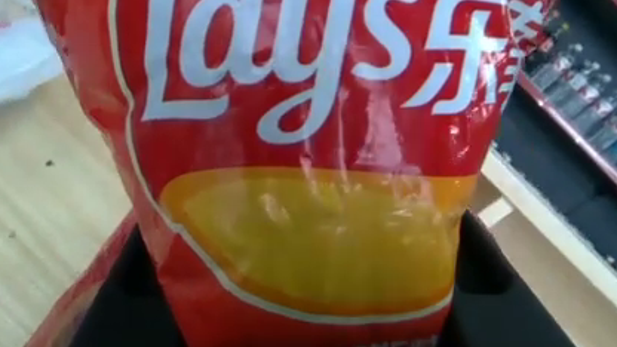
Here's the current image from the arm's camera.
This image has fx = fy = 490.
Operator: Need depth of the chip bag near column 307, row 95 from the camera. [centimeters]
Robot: 6.1 cm.
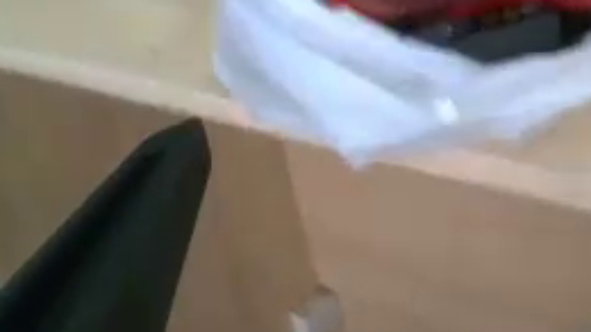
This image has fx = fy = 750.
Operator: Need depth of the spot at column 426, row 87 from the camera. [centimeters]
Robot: 29.4 cm.
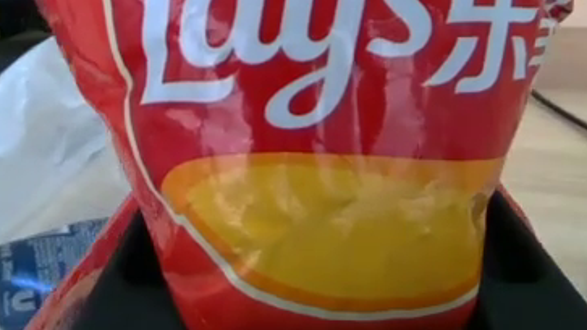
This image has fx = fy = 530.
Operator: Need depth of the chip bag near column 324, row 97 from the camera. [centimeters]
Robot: 6.0 cm.
